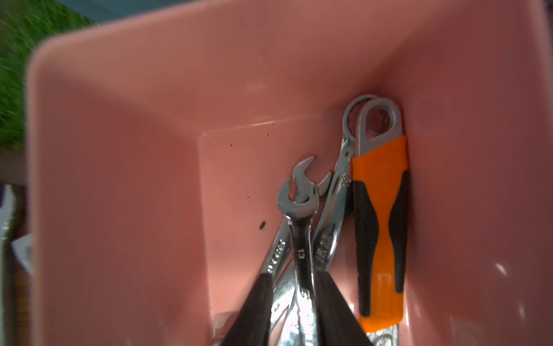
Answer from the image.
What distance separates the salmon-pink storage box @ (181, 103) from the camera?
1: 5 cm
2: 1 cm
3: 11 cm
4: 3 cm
3: 11 cm
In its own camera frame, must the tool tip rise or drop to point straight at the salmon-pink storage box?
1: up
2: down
1: up
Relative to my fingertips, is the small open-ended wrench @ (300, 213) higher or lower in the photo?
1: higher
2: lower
1: higher
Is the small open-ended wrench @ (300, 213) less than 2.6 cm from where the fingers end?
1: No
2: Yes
1: No
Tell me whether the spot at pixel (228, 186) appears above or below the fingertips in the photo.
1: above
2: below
1: above
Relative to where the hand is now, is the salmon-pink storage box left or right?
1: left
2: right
1: left
